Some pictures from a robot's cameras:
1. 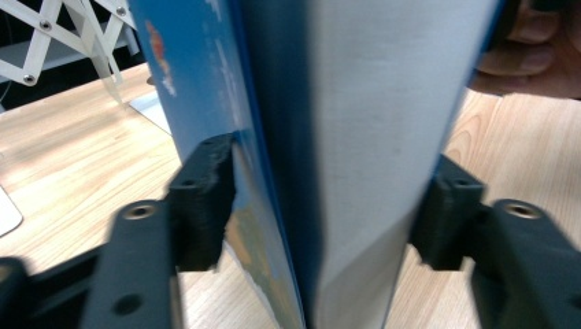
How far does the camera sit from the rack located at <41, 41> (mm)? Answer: 310 mm
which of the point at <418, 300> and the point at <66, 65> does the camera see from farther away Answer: The point at <66, 65>
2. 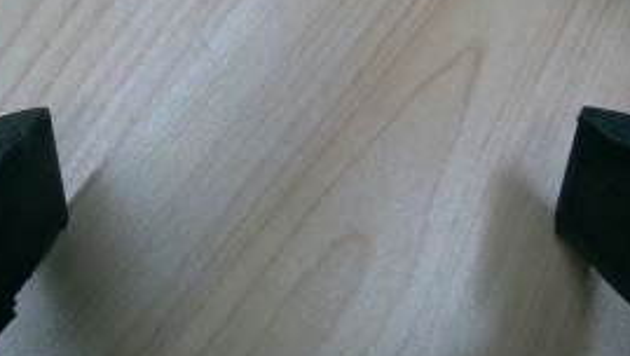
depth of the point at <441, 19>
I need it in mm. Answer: 114 mm
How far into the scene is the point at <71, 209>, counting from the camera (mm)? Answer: 95 mm
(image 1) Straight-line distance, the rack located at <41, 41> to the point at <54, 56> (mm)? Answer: 1645 mm
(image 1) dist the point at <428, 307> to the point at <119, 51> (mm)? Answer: 2276 mm
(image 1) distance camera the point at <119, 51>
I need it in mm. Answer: 1927 mm
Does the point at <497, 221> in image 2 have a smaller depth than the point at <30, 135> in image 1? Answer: Yes
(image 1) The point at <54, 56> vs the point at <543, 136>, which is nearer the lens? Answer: The point at <543, 136>
